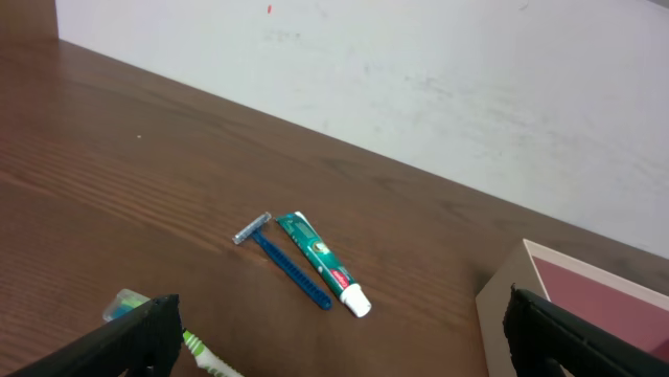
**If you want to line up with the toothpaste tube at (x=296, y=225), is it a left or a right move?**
left

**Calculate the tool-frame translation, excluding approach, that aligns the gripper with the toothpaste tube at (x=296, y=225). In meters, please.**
0.044 m left; 0.123 m down

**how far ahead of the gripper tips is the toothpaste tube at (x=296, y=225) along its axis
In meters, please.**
0.240 m

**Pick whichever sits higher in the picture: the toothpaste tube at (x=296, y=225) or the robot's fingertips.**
the toothpaste tube at (x=296, y=225)

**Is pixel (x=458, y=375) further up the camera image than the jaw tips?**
no

